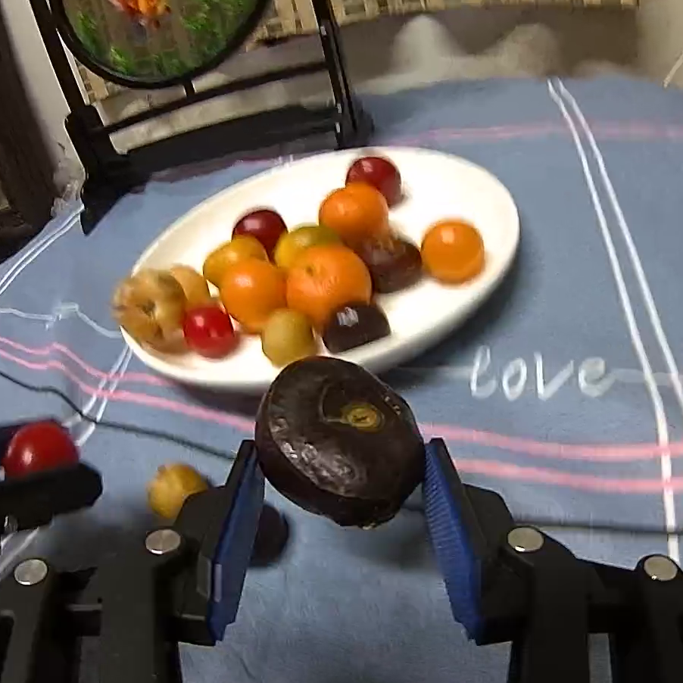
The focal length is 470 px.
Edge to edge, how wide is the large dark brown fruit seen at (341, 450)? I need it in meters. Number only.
0.04
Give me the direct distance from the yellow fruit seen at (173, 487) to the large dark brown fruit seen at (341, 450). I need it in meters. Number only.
0.11
